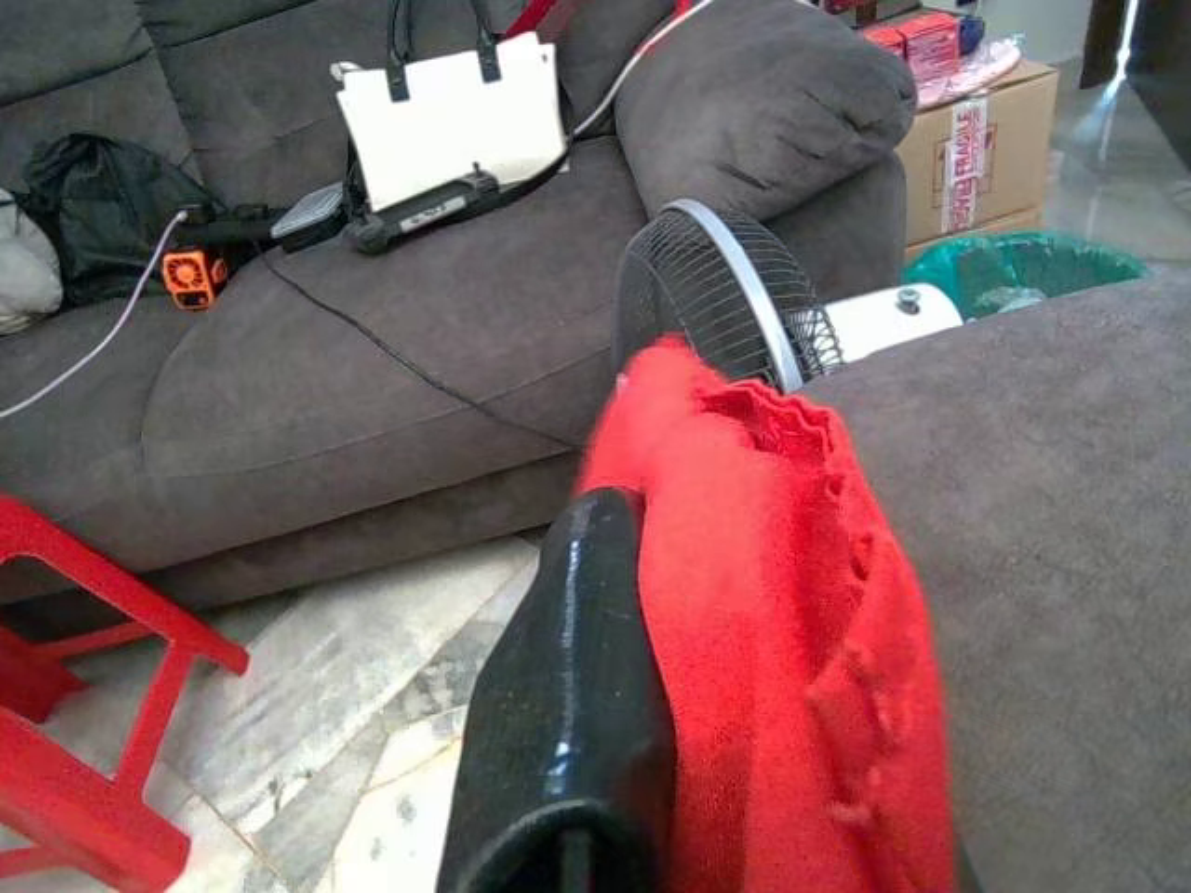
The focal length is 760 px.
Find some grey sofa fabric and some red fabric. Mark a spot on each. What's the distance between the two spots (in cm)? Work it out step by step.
Grey sofa fabric: pixel (734, 121), depth ≈ 71.6 cm
Red fabric: pixel (784, 605), depth ≈ 6.4 cm
Gap across the image ≈ 33.5 cm
Depth gap = 71.6 - 6.4 = 65.2 cm
Total distance = √(gap across the image² + depth gap²) = √(33.5² + 65.2²) = 73.3 cm
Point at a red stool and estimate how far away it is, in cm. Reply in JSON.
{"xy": [84, 819], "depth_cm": 81.4}
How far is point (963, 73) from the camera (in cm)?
92.0
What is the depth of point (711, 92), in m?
0.761
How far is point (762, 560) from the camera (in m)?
0.066
